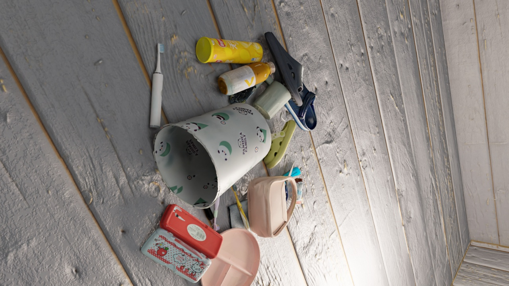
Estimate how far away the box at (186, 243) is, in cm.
99.6
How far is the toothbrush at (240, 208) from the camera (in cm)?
115.1
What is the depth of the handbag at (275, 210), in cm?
123.1
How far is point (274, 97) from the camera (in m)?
1.154
